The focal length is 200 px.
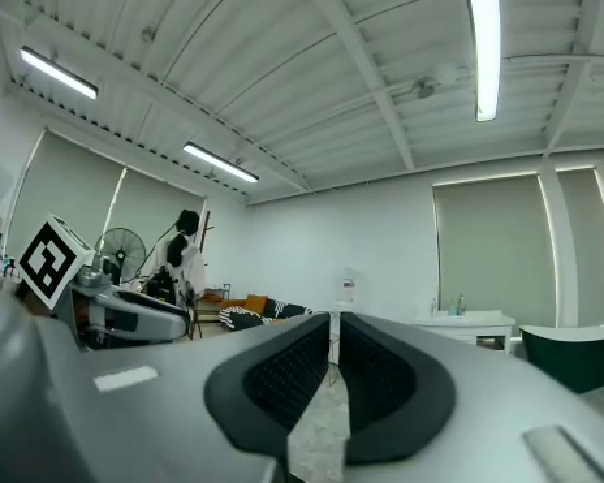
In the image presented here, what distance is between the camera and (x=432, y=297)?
2119 millimetres

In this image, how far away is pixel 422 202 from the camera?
2.406 metres

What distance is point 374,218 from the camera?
2815 mm

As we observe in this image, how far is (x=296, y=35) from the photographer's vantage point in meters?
1.056

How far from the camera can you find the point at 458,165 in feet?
6.979

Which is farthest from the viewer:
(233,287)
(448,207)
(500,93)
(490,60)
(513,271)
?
(233,287)

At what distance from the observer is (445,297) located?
2.040 meters

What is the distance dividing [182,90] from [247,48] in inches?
37.84

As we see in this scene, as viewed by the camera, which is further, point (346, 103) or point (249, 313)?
point (249, 313)

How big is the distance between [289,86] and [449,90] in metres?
1.525

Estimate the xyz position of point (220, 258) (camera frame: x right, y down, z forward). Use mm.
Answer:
(-1803, 391, 4377)

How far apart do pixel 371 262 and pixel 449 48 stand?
258.8cm

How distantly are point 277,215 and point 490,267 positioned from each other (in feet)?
12.179

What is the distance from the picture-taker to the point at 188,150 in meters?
2.225

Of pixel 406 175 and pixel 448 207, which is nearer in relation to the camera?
pixel 448 207

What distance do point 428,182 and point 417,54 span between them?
5.924 feet

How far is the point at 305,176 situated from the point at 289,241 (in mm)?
1235

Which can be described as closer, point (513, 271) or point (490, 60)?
point (490, 60)

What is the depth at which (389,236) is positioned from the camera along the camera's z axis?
2619 mm

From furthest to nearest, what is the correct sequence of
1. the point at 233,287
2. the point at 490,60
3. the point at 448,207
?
the point at 233,287, the point at 448,207, the point at 490,60

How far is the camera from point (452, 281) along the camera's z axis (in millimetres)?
2022

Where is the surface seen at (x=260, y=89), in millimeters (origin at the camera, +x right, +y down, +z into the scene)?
(-453, -1467, 1630)

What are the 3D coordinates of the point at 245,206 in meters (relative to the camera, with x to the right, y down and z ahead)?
(-1.391, -0.835, 4.792)
